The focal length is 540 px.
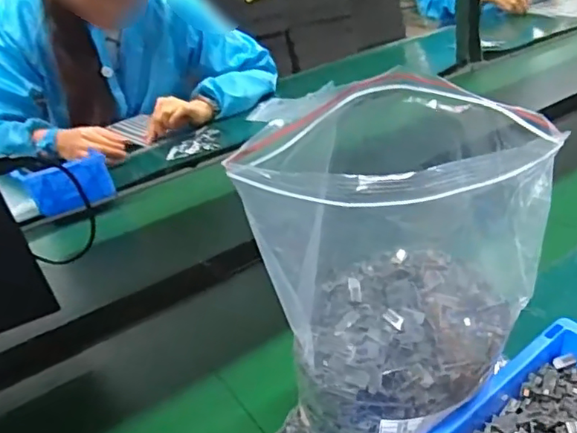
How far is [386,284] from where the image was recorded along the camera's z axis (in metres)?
0.421

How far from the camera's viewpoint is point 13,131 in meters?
1.226

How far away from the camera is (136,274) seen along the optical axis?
1.018m

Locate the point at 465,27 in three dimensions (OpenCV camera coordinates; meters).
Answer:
(0.433, -0.457, 1.326)

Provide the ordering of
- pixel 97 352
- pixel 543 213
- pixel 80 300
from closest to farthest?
pixel 543 213 → pixel 97 352 → pixel 80 300

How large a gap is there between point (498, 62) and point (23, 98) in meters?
1.104

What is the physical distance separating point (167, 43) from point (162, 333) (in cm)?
85.9

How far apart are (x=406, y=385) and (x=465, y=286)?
0.360 feet

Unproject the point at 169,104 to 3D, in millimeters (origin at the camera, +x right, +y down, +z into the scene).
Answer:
(-223, -214, 1187)

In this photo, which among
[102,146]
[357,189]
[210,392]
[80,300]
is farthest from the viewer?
[102,146]

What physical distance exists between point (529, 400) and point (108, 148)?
3.112ft

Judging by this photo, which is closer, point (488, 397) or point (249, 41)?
point (488, 397)

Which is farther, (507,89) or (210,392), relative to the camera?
(507,89)

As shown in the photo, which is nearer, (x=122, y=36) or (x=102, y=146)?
(x=102, y=146)

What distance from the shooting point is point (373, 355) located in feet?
1.223

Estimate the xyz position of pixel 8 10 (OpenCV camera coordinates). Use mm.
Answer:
(-538, -398, 1284)

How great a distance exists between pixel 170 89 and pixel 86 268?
588mm

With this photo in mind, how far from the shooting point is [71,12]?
1.288 metres

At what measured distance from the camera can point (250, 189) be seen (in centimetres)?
34.0

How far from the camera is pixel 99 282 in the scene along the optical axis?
97.3cm

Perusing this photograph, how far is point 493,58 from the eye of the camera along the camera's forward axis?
1.389 metres

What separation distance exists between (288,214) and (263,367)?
0.264 m

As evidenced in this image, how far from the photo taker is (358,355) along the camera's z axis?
1.212ft
